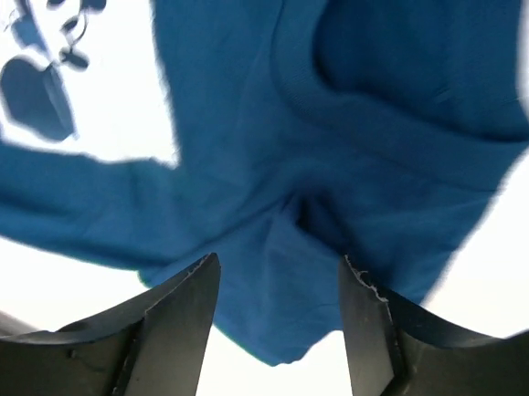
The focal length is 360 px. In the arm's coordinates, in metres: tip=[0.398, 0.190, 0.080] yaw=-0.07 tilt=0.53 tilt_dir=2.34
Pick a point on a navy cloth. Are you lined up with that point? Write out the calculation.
Navy cloth: at (365, 137)
Where the gripper would land: (318, 211)
Error right in the image ≈ 0.020 m
Error up in the image ≈ 0.042 m
Image right, in the arm's axes = (cos(yaw), sin(yaw)) = (cos(-0.07), sin(-0.07)) = (0.998, -0.070)
Image up, in the arm's axes = (-sin(yaw), cos(yaw)) = (0.070, 0.998)
Move = error right · image right + error up · image up = 0.020 · (0.998, -0.070) + 0.042 · (0.070, 0.998) = (0.023, 0.041) m
Target = tip + move = (0.398, 0.190) + (0.023, 0.041) = (0.421, 0.231) m
Distance to move = √(0.023² + 0.041²) = 0.047 m
Lined up (within 0.02 m)? 0.047 ≥ 0.02, so no
